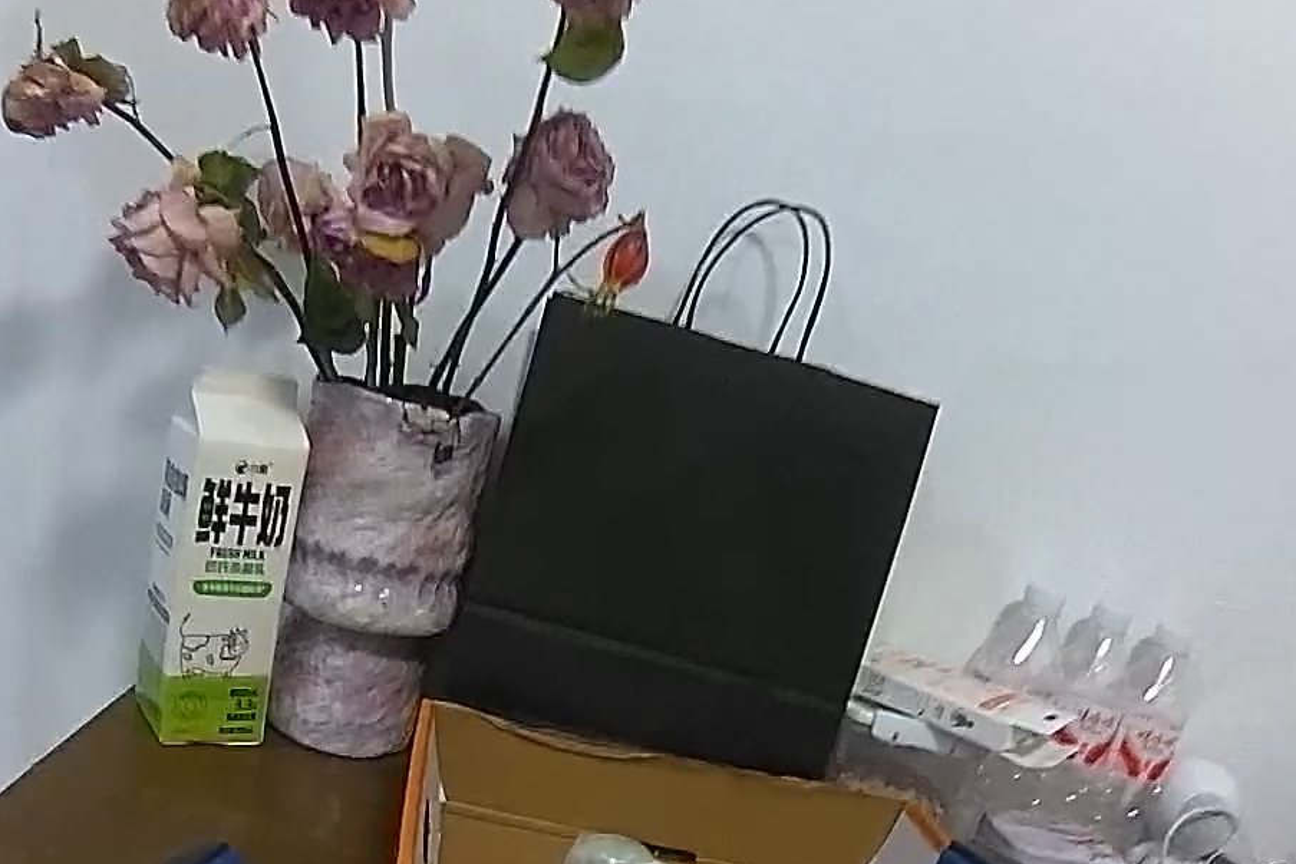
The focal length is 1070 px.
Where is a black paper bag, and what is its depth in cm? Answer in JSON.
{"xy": [695, 505], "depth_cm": 67.0}
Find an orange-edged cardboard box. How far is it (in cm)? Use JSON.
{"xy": [814, 861], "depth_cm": 70.3}
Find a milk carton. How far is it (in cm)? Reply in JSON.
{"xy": [233, 448], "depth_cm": 61.3}
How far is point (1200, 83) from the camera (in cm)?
70.0
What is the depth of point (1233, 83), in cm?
69.8
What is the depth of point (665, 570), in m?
0.678
